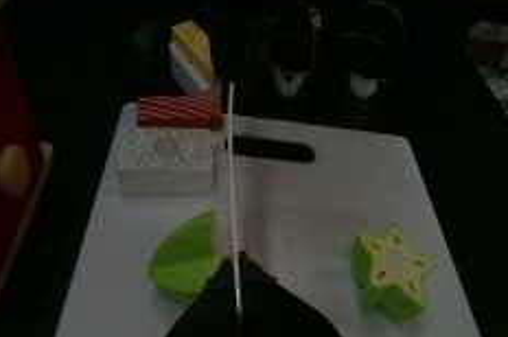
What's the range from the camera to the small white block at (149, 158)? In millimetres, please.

279 millimetres.

